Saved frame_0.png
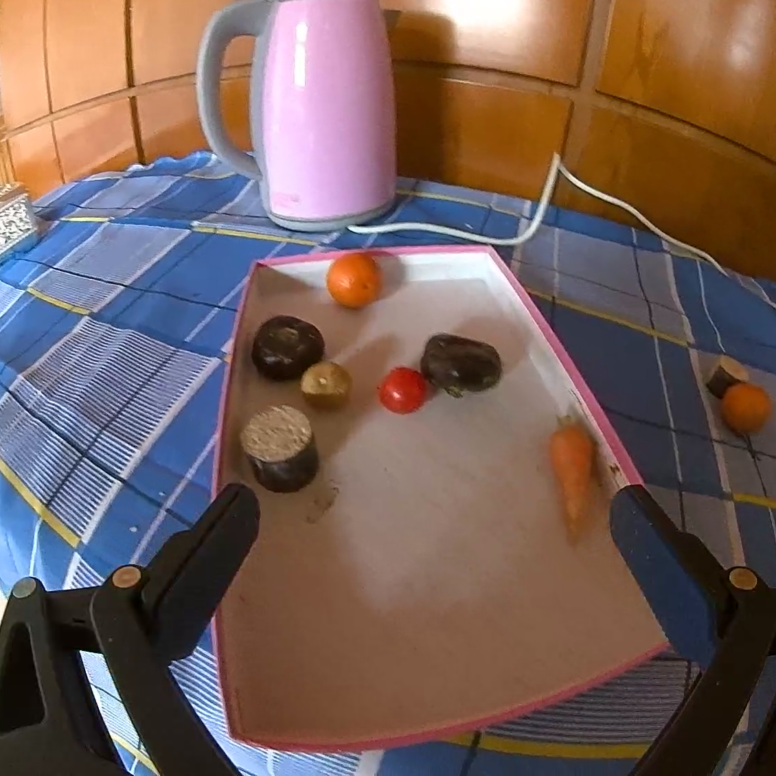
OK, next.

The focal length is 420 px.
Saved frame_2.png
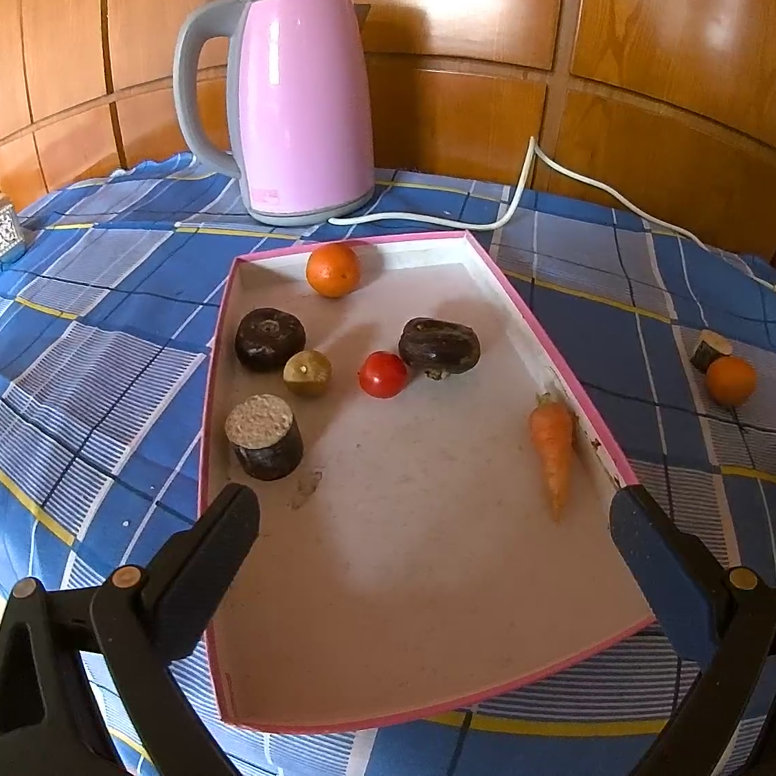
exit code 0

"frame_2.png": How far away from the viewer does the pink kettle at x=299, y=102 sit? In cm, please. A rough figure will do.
The depth is 31 cm.

